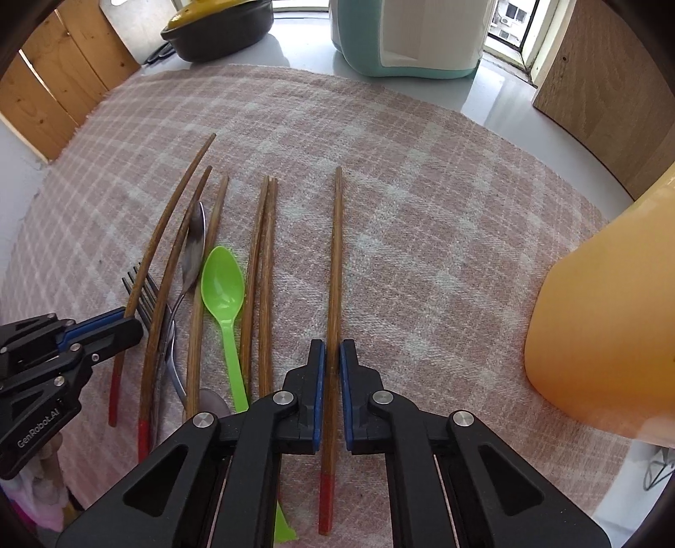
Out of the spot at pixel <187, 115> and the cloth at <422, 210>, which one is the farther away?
the spot at pixel <187, 115>
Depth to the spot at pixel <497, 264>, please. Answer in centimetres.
~13.3 cm
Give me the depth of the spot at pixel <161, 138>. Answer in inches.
~7.1 in
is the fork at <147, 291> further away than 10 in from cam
no
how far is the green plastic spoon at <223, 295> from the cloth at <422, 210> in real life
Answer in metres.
~0.123 m
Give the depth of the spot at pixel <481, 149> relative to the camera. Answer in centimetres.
~15.7 cm
